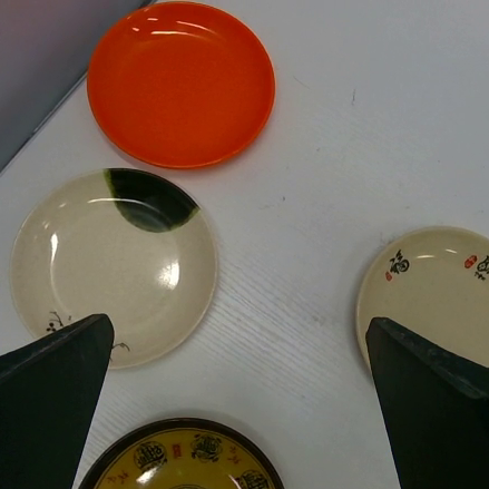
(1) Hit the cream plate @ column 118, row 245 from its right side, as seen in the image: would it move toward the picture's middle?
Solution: no
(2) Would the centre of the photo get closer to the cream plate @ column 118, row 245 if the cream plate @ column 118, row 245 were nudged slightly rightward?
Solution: yes
